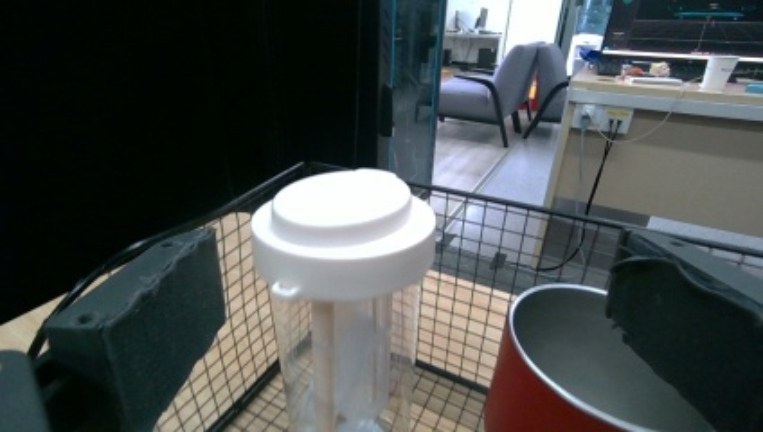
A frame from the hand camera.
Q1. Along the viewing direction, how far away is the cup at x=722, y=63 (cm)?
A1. 116.3 centimetres.

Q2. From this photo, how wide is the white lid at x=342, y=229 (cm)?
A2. 7.2 centimetres.

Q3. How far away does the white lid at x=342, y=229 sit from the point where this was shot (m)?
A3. 0.147 metres.

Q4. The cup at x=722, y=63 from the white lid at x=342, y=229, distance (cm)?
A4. 152.2 centimetres.

